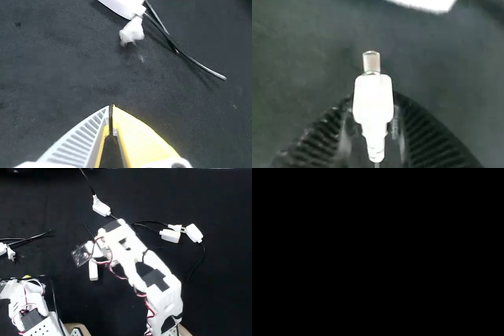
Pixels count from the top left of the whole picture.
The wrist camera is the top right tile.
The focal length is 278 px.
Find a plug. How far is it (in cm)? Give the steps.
Location: (372, 98)
Edges: (352, 107), (393, 107)
Apparent span = 393 − 352 = 41 px
Physical span ≈ 1.7 cm
Distance = focal length × physical span ÷ apparent span = 278 × 1.7 ÷ 41 = 11.5 cm
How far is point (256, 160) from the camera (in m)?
0.16
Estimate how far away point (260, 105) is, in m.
0.14
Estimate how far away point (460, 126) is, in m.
0.15
